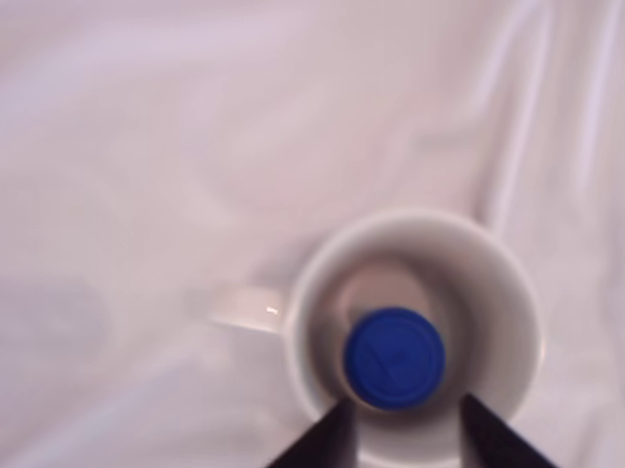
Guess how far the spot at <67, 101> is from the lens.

29.6 cm

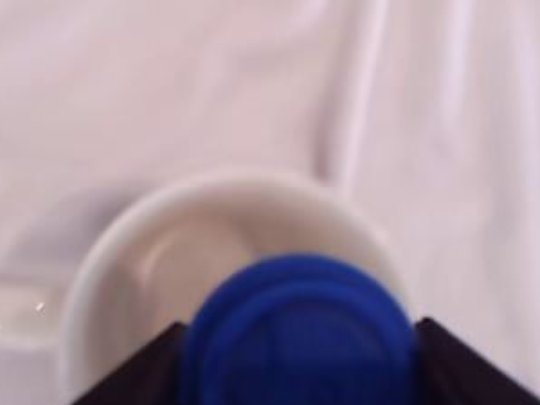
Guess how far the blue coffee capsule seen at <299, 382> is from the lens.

11.6 cm

